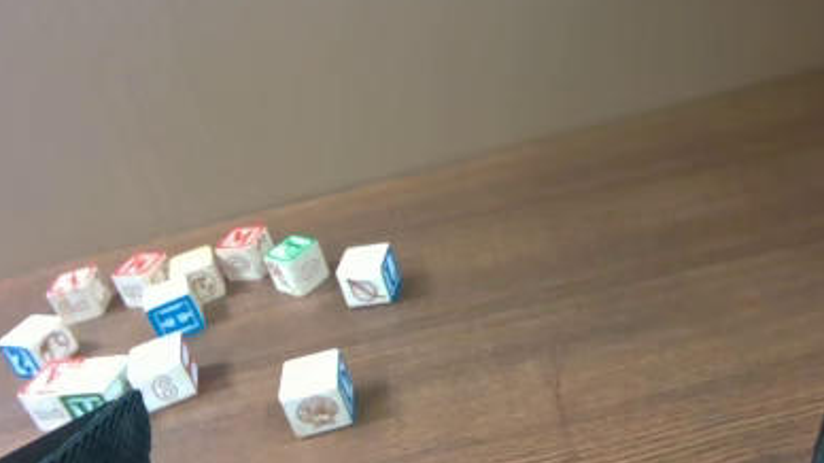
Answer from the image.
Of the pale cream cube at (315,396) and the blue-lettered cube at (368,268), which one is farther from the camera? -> blue-lettered cube
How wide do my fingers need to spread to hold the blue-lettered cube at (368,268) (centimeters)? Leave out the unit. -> 3.8
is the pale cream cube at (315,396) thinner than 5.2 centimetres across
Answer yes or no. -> yes
